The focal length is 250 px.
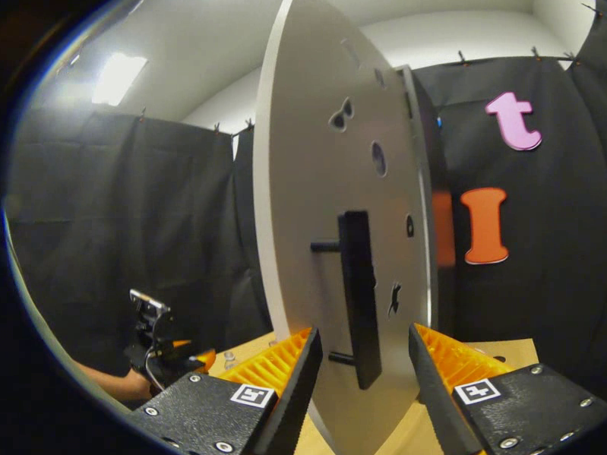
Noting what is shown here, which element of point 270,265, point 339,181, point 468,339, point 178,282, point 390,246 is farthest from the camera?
point 178,282

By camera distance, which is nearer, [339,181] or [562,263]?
[339,181]

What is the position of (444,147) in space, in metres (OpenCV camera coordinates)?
(0.425, -0.285, 0.624)

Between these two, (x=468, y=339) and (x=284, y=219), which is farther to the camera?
(x=468, y=339)

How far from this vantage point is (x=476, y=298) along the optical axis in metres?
0.588

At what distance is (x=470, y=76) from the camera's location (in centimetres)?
52.8

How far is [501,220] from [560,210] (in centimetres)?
21.7

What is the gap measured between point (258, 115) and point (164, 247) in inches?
46.77

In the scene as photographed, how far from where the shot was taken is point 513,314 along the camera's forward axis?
0.510 m

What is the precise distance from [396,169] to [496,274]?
596 mm

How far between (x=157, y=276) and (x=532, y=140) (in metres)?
1.643

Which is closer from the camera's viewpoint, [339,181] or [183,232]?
[339,181]

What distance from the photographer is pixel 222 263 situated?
3.557 ft

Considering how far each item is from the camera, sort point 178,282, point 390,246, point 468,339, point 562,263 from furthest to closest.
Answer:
1. point 178,282
2. point 468,339
3. point 562,263
4. point 390,246

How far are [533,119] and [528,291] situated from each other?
0.646 meters

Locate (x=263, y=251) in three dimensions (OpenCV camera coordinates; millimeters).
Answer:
(-21, 14, 126)

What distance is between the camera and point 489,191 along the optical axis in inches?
21.67

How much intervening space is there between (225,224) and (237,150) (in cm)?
38.4

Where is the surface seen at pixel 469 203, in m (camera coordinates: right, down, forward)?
(0.482, -0.080, 0.590)

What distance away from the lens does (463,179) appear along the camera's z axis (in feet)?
1.965

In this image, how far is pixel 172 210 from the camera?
1.077m

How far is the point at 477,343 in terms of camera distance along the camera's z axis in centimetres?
54.4

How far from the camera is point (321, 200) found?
0.507ft
